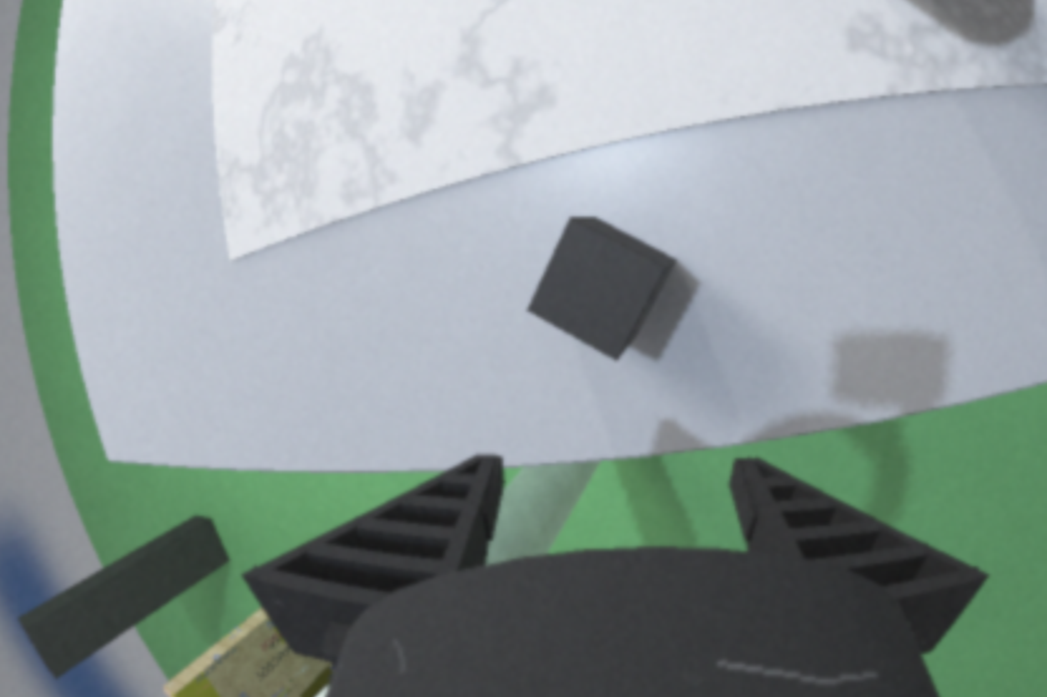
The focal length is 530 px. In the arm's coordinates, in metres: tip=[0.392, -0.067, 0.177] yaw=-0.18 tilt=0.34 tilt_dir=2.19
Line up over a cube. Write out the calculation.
Cube: at (600, 285)
Where the gripper would land: (669, 361)
Offset right in the picture ≈ -0.018 m
Offset up in the picture ≈ 0.030 m
Picture right, in the arm's axes = (cos(yaw), sin(yaw)) = (cos(-0.18), sin(-0.18)) = (0.984, -0.179)
Picture up, in the arm's axes = (-sin(yaw), cos(yaw)) = (0.179, 0.984)
Move = offset right * picture right + offset up * picture up = -0.018 * (0.984, -0.179) + 0.030 * (0.179, 0.984) = (-0.012, 0.033) m
New position = tip + move = (0.392, -0.067) + (-0.012, 0.033) = (0.380, -0.034) m
Distance to move = sqrt((-0.012)^2 + 0.033^2) = 0.035 m
Lined up already (within 0.02 m)? 0.035 >= 0.02, so no
